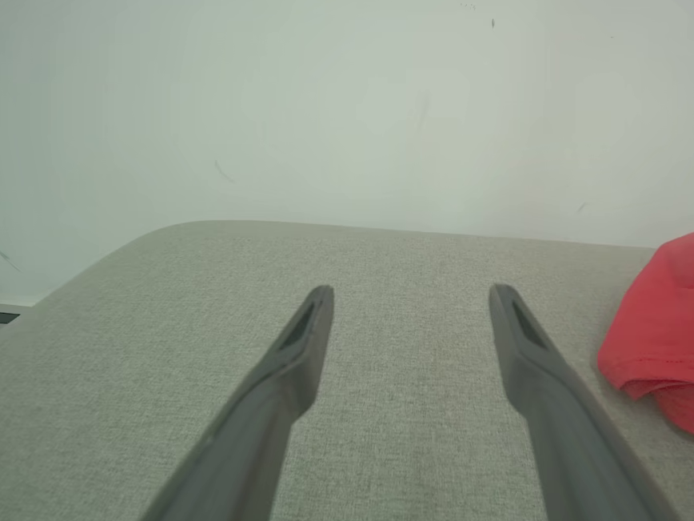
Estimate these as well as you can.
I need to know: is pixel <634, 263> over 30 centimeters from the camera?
Yes.
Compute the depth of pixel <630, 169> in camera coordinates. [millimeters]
540
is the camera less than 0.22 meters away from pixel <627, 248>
No.
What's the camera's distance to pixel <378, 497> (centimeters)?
18.3
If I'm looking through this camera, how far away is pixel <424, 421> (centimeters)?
21.5
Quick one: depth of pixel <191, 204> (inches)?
27.1
